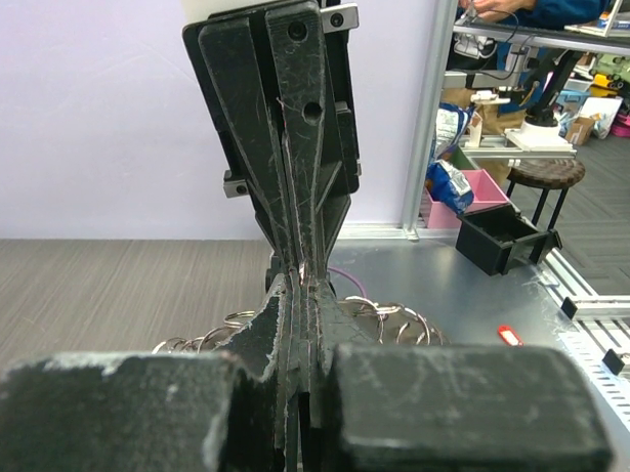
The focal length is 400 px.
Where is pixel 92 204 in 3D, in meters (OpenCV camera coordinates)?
(-0.462, -0.066, 0.826)

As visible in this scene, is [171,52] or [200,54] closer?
[200,54]

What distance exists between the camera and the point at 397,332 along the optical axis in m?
0.630

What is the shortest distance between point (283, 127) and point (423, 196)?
2.565 feet

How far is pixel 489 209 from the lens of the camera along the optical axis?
2.688 feet

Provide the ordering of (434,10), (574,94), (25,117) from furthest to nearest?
(574,94), (25,117), (434,10)

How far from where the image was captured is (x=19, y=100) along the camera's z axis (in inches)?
27.97

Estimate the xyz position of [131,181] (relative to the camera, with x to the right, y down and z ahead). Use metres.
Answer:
(-0.369, -0.109, 0.803)

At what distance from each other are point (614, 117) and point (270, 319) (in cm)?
477.8

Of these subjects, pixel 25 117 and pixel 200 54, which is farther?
pixel 25 117

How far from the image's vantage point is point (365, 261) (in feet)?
2.591

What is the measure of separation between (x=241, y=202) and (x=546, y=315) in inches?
23.71

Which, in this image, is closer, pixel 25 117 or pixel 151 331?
pixel 151 331

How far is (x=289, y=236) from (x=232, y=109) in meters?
0.059

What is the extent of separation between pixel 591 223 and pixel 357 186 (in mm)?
2787

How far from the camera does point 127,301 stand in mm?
682

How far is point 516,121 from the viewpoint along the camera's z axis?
4.125 ft

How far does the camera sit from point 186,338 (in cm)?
61.7

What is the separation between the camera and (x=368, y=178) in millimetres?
844

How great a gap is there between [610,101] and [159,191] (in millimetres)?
4346

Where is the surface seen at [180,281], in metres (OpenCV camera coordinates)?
(-0.246, 0.083, 0.733)

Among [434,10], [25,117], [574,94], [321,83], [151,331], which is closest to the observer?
[321,83]

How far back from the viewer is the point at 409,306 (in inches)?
26.94
